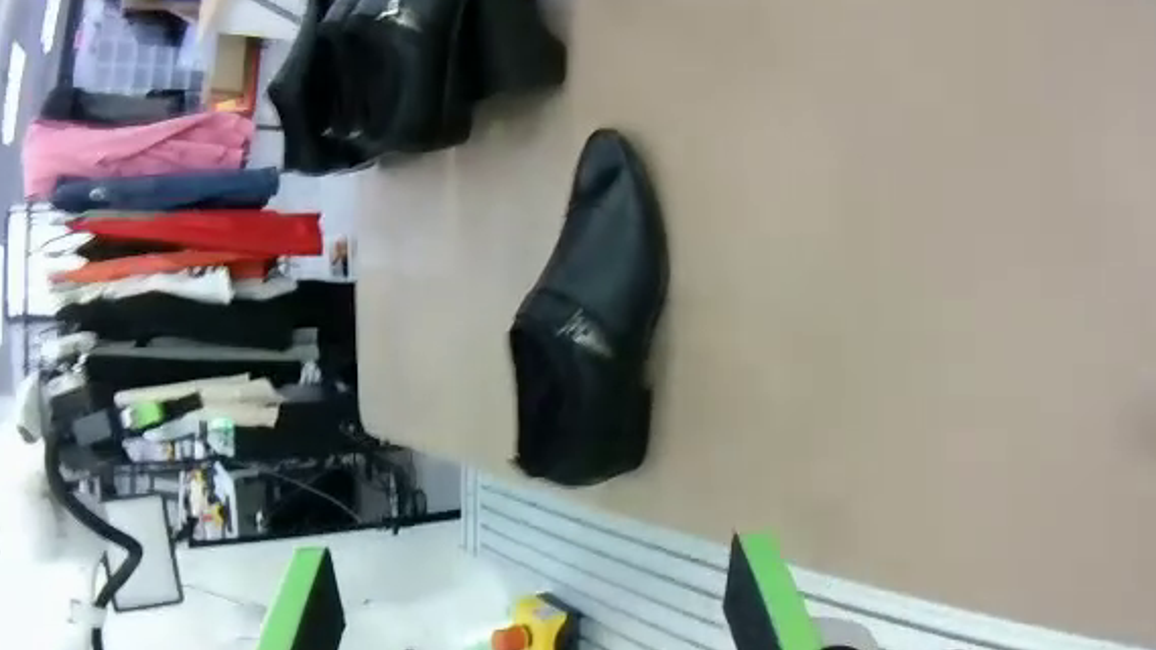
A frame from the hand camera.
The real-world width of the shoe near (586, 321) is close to 10.3 cm.
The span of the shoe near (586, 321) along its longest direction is 27.6 cm.
